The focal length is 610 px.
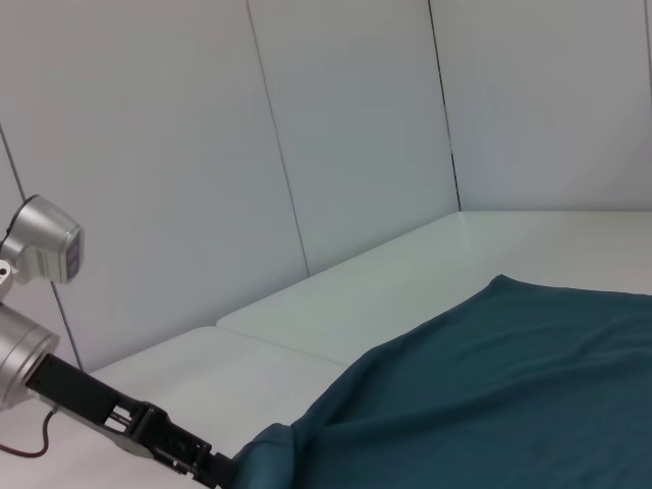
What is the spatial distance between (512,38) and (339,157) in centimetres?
35.0

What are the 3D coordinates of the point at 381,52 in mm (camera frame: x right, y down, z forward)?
(88, -345, 1097)

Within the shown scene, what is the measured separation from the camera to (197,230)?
0.91 metres

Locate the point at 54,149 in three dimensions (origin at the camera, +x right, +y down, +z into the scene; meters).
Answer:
(-0.348, -0.123, 0.783)

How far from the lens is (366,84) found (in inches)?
42.68

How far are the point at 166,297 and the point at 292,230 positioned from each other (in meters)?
0.24

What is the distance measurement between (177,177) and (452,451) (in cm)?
57.8

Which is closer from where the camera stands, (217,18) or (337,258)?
(217,18)

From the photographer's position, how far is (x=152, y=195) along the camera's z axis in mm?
865

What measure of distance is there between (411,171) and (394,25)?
0.26 meters

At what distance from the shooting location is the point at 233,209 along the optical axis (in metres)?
0.95

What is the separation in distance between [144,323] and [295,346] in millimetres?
254

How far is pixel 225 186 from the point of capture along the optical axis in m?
0.93

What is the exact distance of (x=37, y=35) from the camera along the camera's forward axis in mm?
760

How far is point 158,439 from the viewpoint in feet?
1.40

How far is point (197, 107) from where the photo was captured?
89.5 cm

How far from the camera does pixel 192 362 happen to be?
2.535ft

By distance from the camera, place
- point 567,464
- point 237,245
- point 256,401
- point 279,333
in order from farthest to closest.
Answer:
point 237,245 → point 279,333 → point 256,401 → point 567,464

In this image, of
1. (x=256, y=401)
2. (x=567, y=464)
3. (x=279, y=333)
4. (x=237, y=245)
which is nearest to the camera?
(x=567, y=464)

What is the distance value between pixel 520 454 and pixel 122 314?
1.928 ft

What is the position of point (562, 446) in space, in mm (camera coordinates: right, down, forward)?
(167, 144, 450)

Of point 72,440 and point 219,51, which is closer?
point 72,440

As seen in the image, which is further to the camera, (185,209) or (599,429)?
(185,209)
